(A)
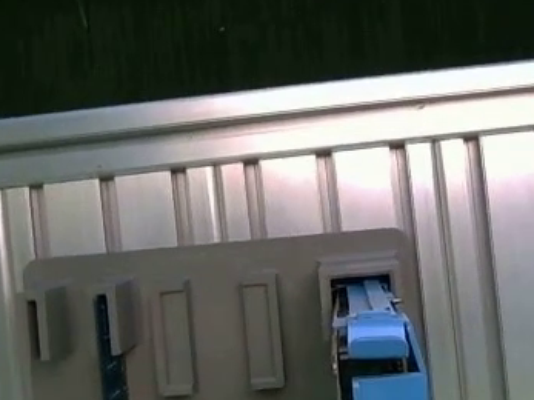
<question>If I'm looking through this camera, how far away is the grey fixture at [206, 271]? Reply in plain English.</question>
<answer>Seen from the camera, the grey fixture at [206, 271] lies at a depth of 12.8 in.</answer>
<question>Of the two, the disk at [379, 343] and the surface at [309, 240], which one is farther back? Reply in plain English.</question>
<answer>Of the pair the disk at [379, 343] and the surface at [309, 240], the one farther out is the surface at [309, 240].</answer>
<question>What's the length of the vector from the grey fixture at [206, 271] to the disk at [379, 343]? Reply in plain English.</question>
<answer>The distance from the grey fixture at [206, 271] to the disk at [379, 343] is 6.8 in.</answer>
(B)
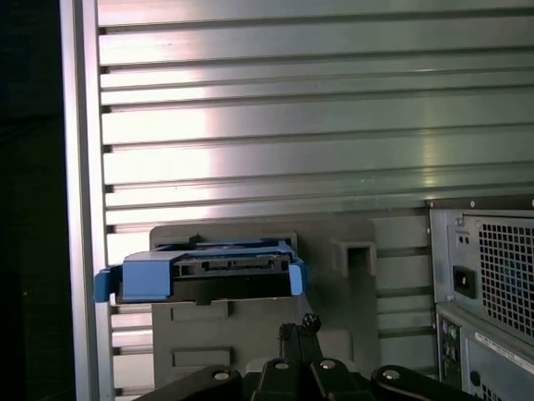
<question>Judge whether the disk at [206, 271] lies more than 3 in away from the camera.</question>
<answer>yes</answer>
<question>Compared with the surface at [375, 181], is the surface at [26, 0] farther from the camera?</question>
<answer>yes</answer>
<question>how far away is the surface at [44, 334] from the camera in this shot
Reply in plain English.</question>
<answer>The camera sees the surface at [44, 334] at a depth of 46.5 in.</answer>
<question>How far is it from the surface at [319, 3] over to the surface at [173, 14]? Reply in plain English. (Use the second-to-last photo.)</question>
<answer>Taking depth into account, the surface at [319, 3] and the surface at [173, 14] are 10.9 in apart.</answer>
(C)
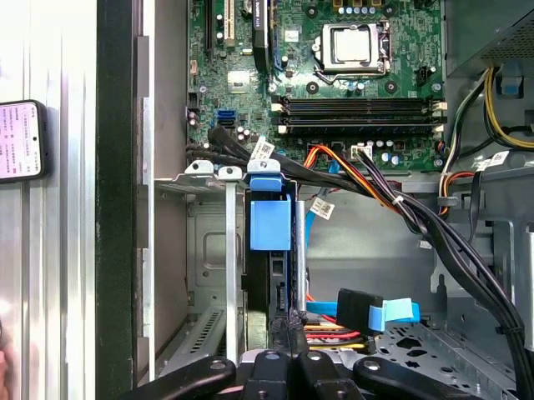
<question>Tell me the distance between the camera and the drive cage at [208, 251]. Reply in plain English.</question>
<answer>The depth of the drive cage at [208, 251] is 12.9 in.</answer>
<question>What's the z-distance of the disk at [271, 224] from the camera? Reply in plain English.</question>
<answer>The estimated depth of the disk at [271, 224] from the camera is 6.8 in.</answer>
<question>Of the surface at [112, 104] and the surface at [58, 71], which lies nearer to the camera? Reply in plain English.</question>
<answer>Of the surface at [112, 104] and the surface at [58, 71], the one in front from the camera's view is the surface at [112, 104].</answer>
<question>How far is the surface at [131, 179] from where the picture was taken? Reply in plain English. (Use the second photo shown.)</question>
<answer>The surface at [131, 179] lies at roughly 14.3 in from the camera.</answer>
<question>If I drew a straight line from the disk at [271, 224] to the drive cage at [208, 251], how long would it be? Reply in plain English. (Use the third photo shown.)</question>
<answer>The estimated distance from the drive cage at [208, 251] to the disk at [271, 224] is 6.7 in.</answer>
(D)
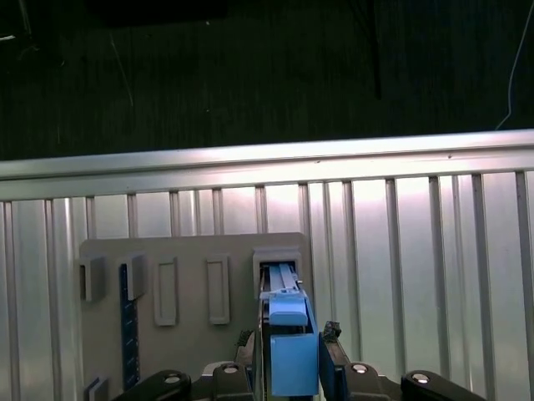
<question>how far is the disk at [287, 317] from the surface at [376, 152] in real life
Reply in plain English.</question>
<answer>A straight line from the surface at [376, 152] to the disk at [287, 317] would be 8.2 in long.</answer>
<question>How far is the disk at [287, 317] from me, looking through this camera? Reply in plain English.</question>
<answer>Along the camera's viewing axis, the disk at [287, 317] is 5.5 in out.</answer>
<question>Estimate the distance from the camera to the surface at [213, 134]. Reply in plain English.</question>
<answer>Seen from the camera, the surface at [213, 134] lies at a depth of 43.9 in.</answer>
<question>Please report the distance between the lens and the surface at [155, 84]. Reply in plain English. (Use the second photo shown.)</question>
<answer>The distance from the camera to the surface at [155, 84] comes out to 14.4 in.</answer>
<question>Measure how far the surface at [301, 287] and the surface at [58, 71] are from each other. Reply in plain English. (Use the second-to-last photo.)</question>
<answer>The distance of the surface at [301, 287] from the surface at [58, 71] is about 13.3 in.</answer>
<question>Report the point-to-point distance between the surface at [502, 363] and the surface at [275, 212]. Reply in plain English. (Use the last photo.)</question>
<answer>Measured point to point, the surface at [502, 363] and the surface at [275, 212] are 9.7 in apart.</answer>
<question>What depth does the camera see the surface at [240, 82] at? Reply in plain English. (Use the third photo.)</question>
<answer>The distance from the camera to the surface at [240, 82] is 12.5 in.</answer>
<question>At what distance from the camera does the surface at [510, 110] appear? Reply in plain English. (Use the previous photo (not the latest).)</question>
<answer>The estimated depth of the surface at [510, 110] from the camera is 12.7 in.</answer>
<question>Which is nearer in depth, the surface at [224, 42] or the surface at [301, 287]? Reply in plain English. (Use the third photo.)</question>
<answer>In the comparison between the surface at [224, 42] and the surface at [301, 287], the closer to the camera is the surface at [301, 287].</answer>
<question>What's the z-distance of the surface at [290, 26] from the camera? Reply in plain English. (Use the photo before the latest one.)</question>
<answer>The z-distance from the camera to the surface at [290, 26] is 12.6 in.</answer>
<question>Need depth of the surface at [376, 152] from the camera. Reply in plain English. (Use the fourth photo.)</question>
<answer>From where the picture was taken, the surface at [376, 152] is about 11.8 in away.</answer>
